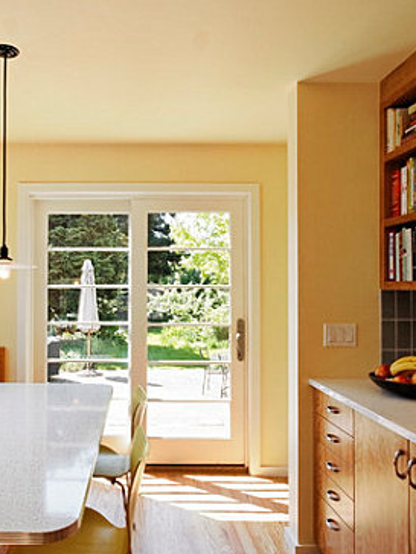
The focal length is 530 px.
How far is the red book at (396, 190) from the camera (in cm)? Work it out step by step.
Opposite edges: (396, 170), (396, 216)
Physical size: about 22.4 cm
Size in pixels = 216 - 170 = 46 px
Distance = focal length * physical size / size in pixels = 530 * 22.4 / 46 = 258.1 cm
